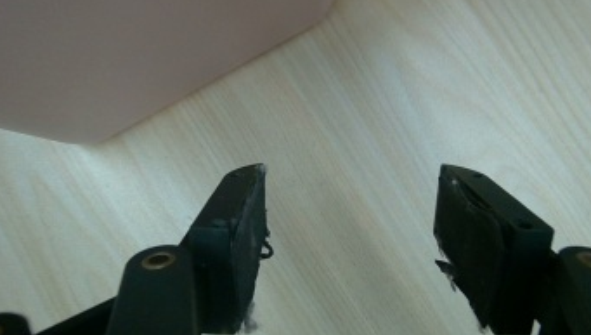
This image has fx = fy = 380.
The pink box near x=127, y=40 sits 12 cm from the camera.
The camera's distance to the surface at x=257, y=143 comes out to 18 cm.
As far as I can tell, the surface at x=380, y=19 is 19 cm from the camera.
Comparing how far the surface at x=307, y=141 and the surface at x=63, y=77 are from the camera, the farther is the surface at x=307, y=141.
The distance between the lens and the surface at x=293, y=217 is 18 cm.
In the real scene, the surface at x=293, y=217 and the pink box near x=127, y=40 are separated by 10 cm, point to point.
